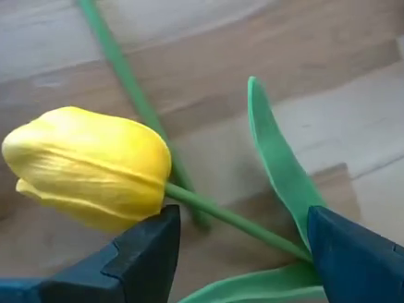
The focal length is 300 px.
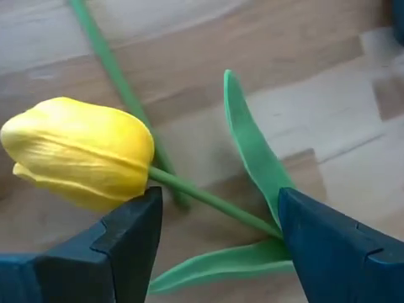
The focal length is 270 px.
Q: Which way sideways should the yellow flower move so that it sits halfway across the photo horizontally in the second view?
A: Right
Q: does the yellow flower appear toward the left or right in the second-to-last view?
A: Left
